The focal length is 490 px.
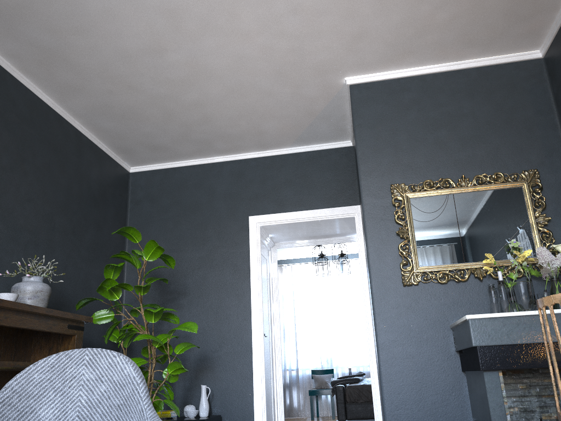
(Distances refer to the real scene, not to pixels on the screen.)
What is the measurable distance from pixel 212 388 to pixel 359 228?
6.80 feet

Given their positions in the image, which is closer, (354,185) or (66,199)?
(66,199)

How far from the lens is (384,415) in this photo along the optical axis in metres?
3.21

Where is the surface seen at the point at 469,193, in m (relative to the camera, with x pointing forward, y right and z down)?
(3.54, 1.38, -0.18)

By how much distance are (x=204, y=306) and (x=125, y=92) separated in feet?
7.04

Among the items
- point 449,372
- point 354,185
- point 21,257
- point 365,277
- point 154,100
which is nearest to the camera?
point 449,372

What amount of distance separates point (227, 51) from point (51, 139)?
1.70 meters

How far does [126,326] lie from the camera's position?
3.89 meters

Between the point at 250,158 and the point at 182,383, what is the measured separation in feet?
7.84

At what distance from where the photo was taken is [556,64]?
355cm

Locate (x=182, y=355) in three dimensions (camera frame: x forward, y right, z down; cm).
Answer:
(473, -95, 133)

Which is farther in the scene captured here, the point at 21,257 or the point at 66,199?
the point at 66,199

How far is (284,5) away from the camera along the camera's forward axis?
3.19 metres

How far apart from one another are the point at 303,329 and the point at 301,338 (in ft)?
0.53

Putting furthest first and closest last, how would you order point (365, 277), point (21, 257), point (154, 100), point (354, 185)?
point (354, 185)
point (365, 277)
point (154, 100)
point (21, 257)

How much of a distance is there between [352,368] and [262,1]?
23.2 feet

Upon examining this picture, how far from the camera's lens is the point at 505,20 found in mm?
3424

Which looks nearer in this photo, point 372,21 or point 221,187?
point 372,21

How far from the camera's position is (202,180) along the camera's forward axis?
526cm

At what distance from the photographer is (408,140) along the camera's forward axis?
3766 mm

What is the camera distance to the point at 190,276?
496 centimetres

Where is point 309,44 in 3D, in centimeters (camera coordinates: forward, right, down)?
(357, 21, -128)

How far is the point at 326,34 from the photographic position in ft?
11.4
